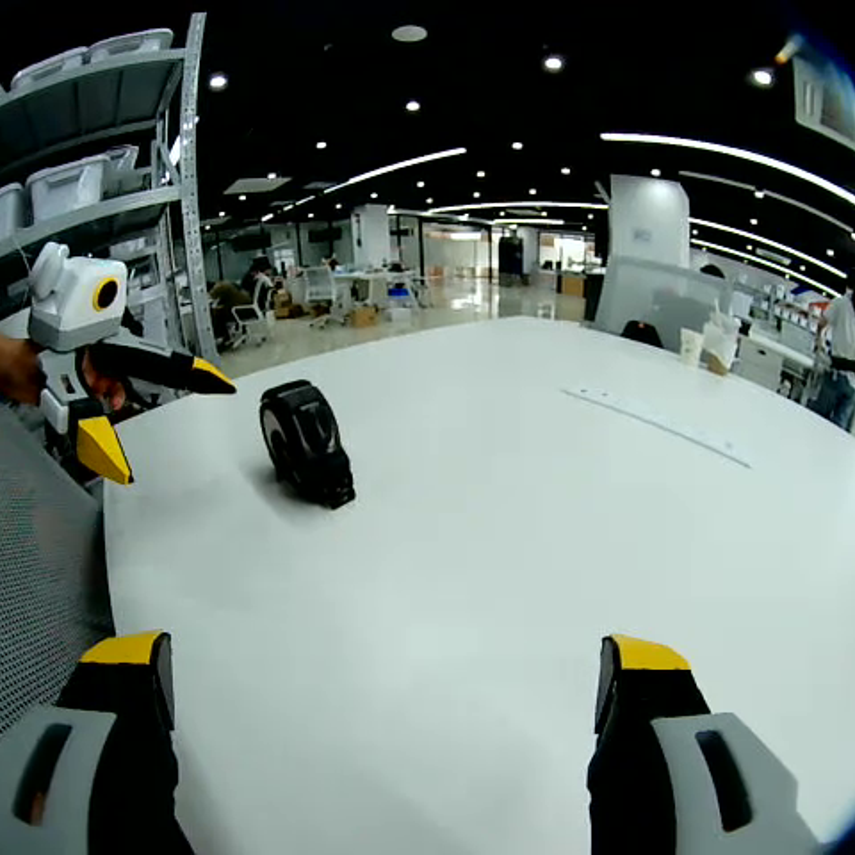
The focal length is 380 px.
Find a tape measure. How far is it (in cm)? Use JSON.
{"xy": [305, 440], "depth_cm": 28.4}
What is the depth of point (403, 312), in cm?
457.1
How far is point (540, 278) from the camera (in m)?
4.949
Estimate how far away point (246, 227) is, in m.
4.906
